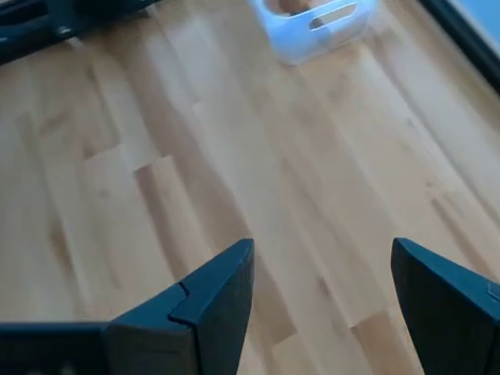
Q1. How far would my fingertips travel in a straight line to get to the white bin at x=305, y=33?
A1. About 331 millimetres straight-line.

